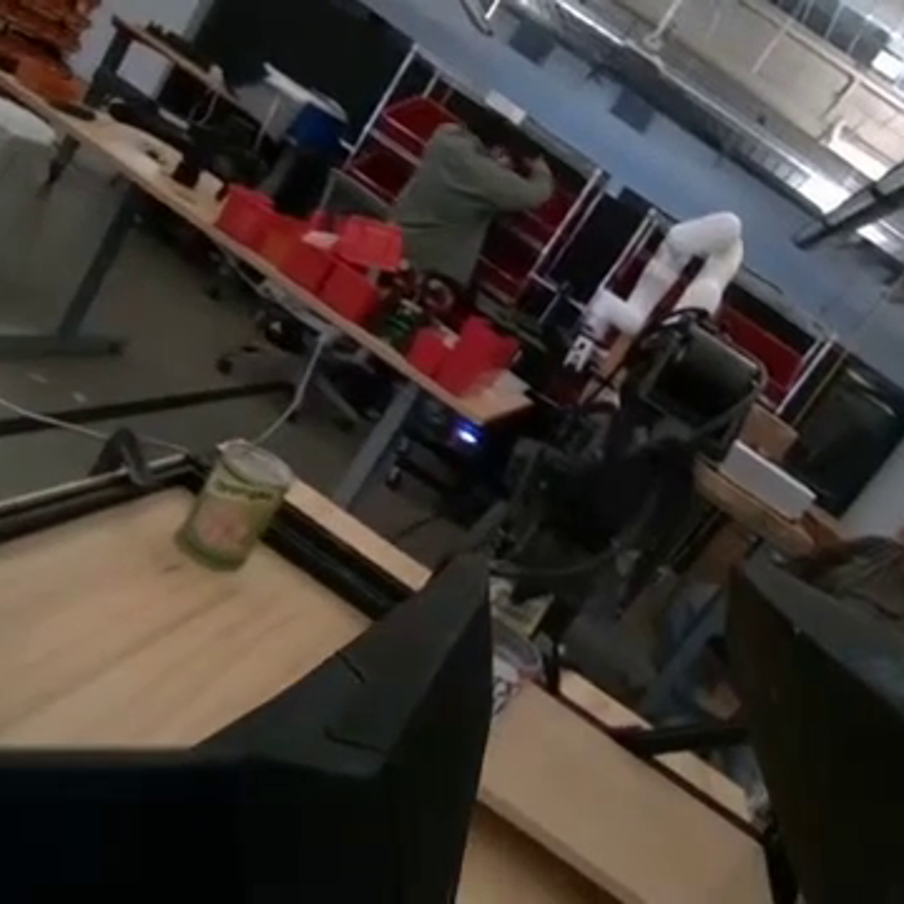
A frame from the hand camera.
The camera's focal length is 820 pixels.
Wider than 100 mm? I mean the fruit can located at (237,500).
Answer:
no
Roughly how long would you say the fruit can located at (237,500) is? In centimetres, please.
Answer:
It's 11.7 cm long.
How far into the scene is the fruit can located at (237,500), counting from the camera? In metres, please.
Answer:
About 0.733 m.
